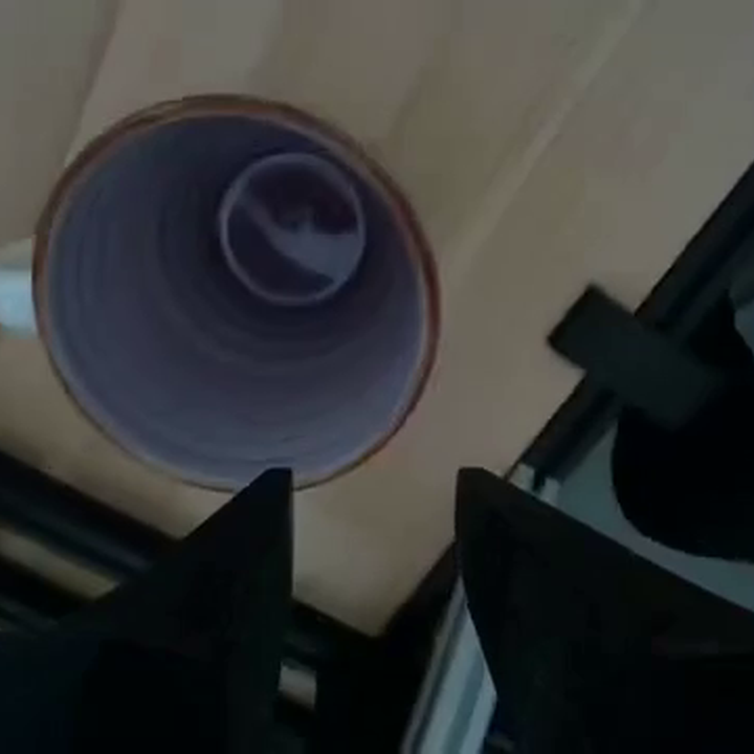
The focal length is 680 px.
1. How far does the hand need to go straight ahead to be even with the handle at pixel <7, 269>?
About 14.4 centimeters.
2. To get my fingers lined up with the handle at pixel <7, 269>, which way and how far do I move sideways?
12.3 centimeters left.
